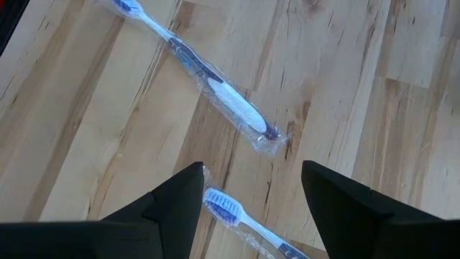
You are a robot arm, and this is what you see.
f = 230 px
the plastic-wrapped toothbrush seen at (267, 139) camera range: 18.1 centimetres
L/R offset to the plastic-wrapped toothbrush seen at (267, 139): right: 1.4 centimetres
